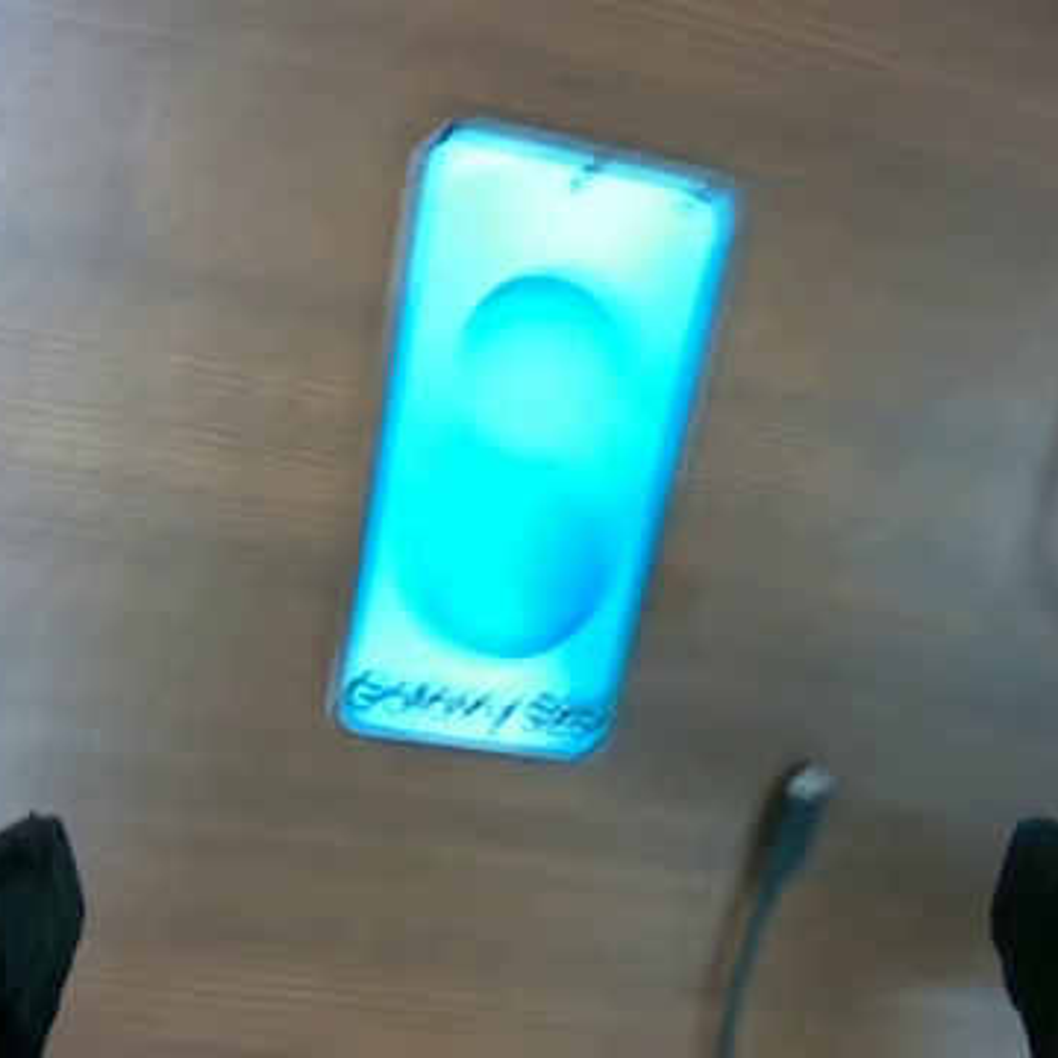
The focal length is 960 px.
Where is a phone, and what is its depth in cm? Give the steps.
Location: (562, 254)
Edge pixels: (489, 751), (581, 141)
Apparent span = √((581 − 489)² + (751 − 141)²) = 617 px
Physical span ≈ 15.3 cm
Depth = focal length × physical span ÷ apparent span = 960 × 15.3 ÷ 617 = 23.8 cm
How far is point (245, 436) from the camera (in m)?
0.223
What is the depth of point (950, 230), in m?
0.231
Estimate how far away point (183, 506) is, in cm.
22.6
